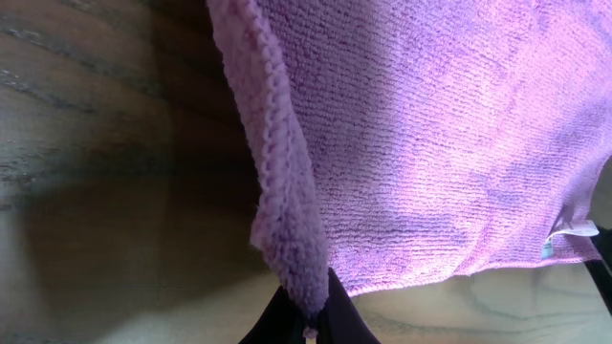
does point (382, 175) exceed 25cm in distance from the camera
No
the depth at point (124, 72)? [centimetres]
7.0cm
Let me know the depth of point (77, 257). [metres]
0.075m
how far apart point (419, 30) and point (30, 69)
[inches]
4.1in
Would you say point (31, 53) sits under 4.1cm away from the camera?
No
